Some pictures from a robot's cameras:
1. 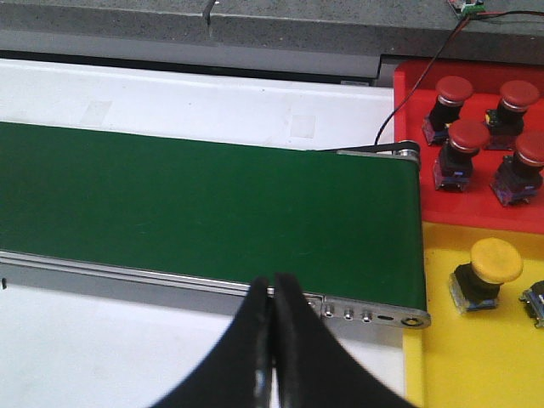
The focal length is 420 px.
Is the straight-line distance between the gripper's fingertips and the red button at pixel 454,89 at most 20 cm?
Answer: No
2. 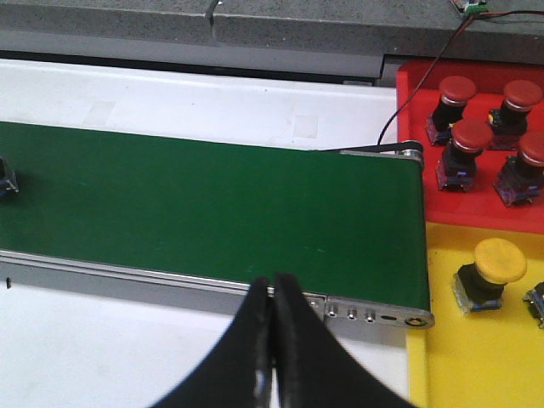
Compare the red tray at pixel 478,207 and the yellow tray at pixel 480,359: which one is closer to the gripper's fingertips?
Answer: The yellow tray
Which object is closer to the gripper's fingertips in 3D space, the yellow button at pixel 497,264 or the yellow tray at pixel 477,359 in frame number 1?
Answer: The yellow button
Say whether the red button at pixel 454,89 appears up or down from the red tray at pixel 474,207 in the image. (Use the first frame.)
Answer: Up
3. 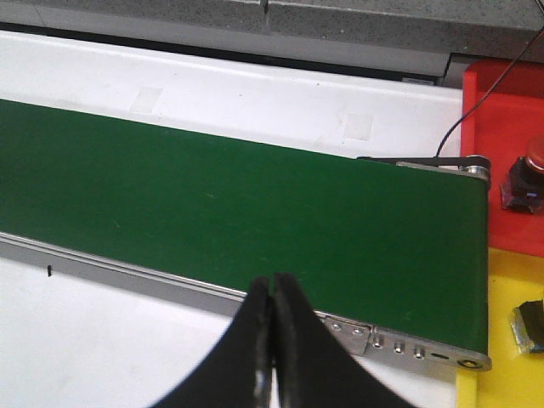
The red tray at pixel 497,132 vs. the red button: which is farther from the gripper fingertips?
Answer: The red tray
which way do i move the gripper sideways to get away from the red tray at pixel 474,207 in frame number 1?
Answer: Left
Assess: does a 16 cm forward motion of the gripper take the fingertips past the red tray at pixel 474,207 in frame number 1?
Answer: No
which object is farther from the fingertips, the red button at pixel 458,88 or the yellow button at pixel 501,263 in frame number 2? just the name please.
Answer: The red button
